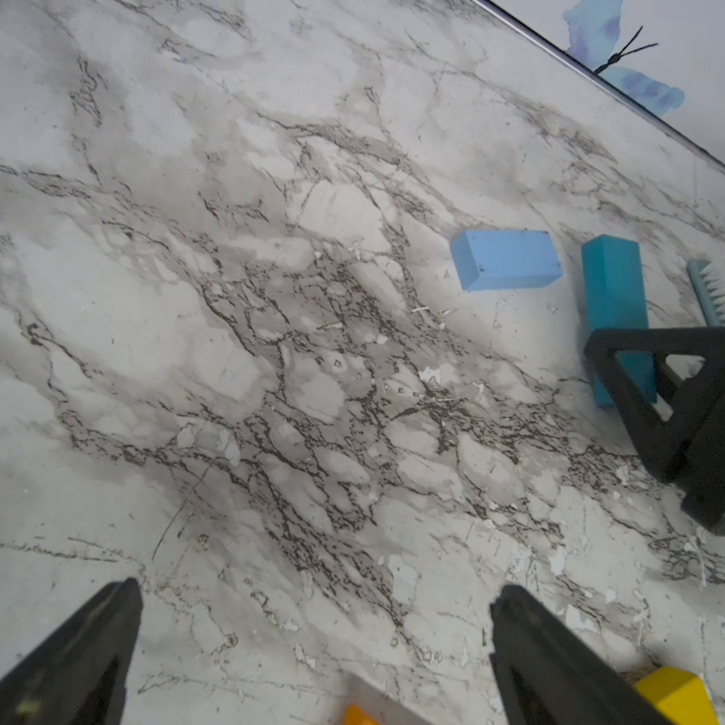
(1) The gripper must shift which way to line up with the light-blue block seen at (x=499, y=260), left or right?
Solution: Right
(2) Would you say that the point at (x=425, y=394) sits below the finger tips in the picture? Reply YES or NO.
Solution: NO
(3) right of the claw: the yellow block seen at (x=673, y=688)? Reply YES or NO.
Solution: YES
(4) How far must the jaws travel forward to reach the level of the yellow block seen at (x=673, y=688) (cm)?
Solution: 3.4 centimetres
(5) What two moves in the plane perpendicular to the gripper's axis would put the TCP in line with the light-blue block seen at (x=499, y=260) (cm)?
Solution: 10.4 centimetres right and 3.7 centimetres up
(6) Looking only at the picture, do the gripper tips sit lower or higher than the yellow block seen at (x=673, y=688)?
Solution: Higher
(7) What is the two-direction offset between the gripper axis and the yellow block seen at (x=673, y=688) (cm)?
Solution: 15.4 centimetres right and 10.3 centimetres down
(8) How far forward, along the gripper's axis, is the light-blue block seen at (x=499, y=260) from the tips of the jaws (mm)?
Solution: 163 millimetres
